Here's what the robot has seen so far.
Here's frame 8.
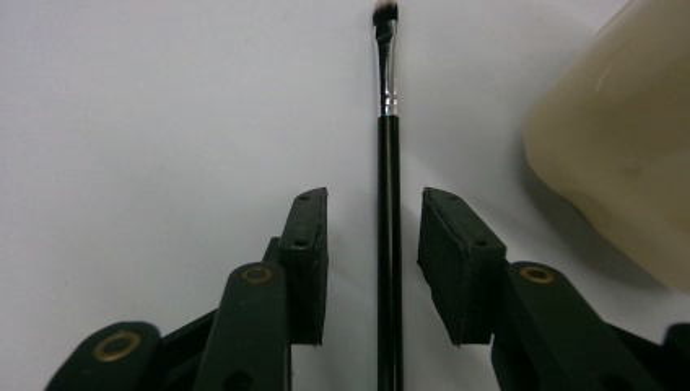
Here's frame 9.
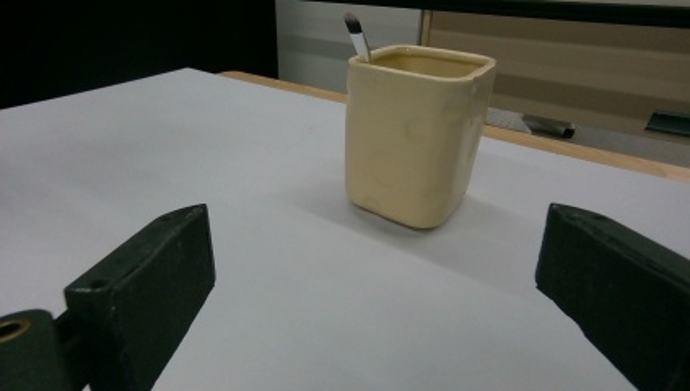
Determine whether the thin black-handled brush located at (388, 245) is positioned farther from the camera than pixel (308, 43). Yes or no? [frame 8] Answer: no
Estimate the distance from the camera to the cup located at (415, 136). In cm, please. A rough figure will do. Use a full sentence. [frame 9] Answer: In camera coordinates, the cup located at (415, 136) has a depth of 21 cm.
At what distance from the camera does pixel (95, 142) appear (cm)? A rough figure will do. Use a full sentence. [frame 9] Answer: The photo places pixel (95, 142) at a depth of 37 cm.
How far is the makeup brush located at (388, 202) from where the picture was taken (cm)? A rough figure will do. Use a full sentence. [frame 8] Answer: Along the camera's viewing axis, the makeup brush located at (388, 202) is 12 cm out.
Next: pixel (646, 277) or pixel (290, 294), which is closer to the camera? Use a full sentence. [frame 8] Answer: Of pixel (646, 277) and pixel (290, 294), the lower depth value goes to pixel (290, 294).
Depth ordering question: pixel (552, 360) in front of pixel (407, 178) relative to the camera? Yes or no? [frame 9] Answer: yes
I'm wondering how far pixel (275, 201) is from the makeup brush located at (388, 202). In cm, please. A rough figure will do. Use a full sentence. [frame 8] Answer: Between the makeup brush located at (388, 202) and pixel (275, 201), the distance is 4 cm.
